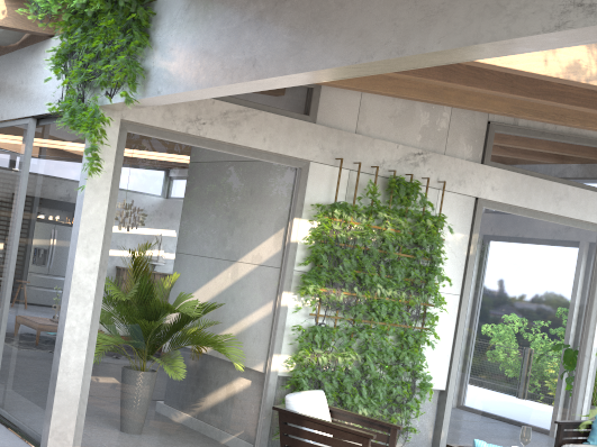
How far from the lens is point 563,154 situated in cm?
1055

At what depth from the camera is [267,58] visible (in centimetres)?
560

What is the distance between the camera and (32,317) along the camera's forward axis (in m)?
8.52

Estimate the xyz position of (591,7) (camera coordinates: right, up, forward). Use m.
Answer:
(1.05, 0.77, 3.72)

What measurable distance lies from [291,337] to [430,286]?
4.60 ft

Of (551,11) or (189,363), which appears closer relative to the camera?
(551,11)

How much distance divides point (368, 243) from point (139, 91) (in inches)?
111

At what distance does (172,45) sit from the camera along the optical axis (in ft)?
21.9

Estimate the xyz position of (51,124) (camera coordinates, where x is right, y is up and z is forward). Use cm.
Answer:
(-220, 89, 880)

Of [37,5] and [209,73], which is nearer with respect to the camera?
[209,73]

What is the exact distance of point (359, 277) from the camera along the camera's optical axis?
899cm

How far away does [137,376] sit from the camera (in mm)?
8001

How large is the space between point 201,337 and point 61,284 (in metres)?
1.25

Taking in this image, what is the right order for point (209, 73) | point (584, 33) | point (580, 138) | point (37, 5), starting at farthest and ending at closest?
point (580, 138)
point (37, 5)
point (209, 73)
point (584, 33)

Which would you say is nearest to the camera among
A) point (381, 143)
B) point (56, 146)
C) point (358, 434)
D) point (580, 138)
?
point (358, 434)

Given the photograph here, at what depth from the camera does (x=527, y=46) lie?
4112 millimetres

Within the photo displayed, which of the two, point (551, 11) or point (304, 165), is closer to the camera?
point (551, 11)

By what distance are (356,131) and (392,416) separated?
8.54 feet

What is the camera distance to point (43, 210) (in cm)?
866

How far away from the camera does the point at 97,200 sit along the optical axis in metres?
7.69

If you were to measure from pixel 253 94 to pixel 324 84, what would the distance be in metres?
0.62

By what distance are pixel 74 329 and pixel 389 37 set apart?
401 centimetres

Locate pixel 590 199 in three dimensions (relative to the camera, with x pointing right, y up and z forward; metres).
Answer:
(3.05, 0.24, 10.72)
